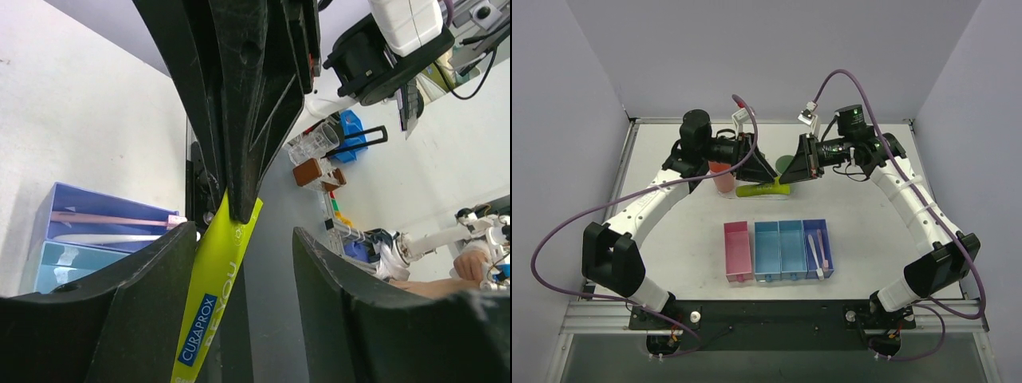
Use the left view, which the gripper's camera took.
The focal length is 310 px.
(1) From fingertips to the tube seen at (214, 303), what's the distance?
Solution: 3.7 cm.
